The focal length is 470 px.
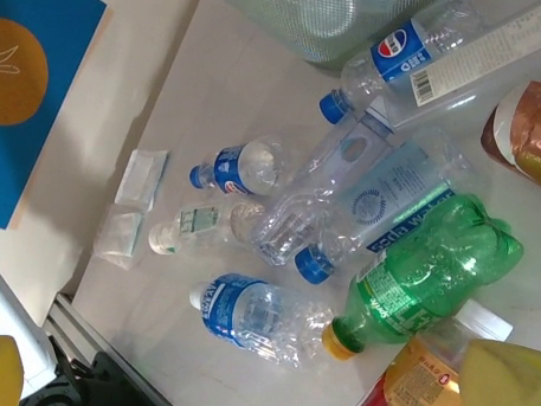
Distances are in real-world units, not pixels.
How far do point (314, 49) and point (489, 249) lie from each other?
0.261 m

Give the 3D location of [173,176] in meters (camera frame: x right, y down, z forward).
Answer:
(-0.143, -0.038, 0.675)

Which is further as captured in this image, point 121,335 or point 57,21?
point 57,21

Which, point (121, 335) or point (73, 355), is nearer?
point (121, 335)

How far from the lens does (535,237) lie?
33.3 centimetres

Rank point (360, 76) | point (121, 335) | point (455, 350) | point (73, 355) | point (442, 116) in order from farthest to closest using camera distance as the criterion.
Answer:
point (73, 355) > point (121, 335) > point (360, 76) > point (442, 116) > point (455, 350)

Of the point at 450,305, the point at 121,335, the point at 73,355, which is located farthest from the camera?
the point at 73,355

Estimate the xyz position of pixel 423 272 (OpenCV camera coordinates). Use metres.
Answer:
(0.101, 0.046, 0.319)

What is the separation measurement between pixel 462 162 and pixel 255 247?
0.205 m

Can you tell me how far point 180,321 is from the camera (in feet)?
1.811

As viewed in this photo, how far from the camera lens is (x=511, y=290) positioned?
13.06 inches

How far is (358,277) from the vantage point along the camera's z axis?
0.354 metres

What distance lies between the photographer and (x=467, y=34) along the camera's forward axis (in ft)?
1.234

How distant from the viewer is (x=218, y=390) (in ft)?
1.556

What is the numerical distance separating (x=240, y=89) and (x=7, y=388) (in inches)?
22.91

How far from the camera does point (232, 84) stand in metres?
0.654

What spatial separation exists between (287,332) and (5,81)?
586 millimetres

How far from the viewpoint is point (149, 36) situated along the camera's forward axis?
2.721 feet

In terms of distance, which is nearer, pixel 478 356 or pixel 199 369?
pixel 478 356

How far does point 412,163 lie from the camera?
352 mm

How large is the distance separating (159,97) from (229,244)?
0.419 metres

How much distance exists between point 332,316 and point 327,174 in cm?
12.3

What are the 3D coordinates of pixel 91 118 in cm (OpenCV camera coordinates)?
(-31.0, -14.6, 78.3)
